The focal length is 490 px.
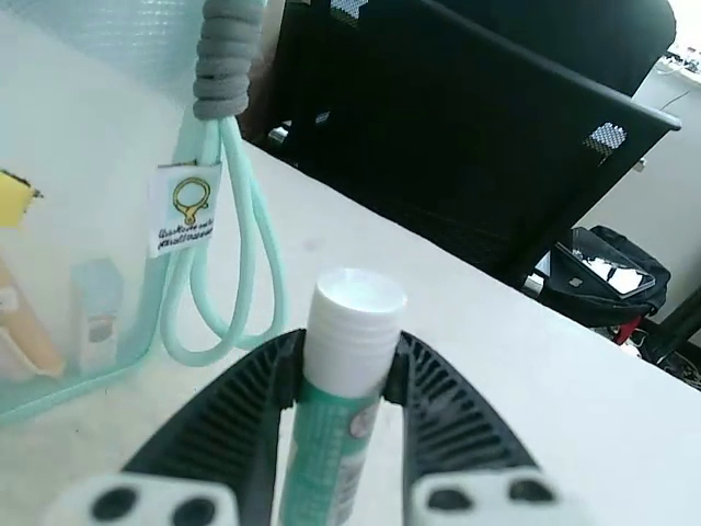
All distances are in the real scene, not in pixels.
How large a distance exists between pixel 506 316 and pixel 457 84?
29.1 centimetres

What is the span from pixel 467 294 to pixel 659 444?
0.620ft

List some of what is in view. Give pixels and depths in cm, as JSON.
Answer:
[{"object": "black chair", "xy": [460, 144], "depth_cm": 61.3}, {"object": "glue stick", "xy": [348, 330], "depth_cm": 11.4}]

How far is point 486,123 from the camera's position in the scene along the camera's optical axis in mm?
589

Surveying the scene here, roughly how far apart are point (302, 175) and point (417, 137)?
0.194 m

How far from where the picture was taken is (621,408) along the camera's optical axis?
0.406 m

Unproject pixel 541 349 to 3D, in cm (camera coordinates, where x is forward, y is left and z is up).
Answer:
(42.7, -15.6, -7.4)

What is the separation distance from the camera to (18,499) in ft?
0.622

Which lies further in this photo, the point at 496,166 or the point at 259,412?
the point at 496,166

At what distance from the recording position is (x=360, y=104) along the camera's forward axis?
2.103 ft

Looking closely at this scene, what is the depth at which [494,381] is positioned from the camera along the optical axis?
14.45 inches

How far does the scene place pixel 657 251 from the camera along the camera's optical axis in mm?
1743

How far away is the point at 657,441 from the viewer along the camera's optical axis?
0.389 meters

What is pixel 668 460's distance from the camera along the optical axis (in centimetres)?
37.5

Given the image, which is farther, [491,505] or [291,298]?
[291,298]

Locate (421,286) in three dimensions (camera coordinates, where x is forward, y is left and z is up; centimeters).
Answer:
(43.1, -5.3, -2.0)

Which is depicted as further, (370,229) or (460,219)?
(460,219)

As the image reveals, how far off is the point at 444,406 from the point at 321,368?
0.108 feet
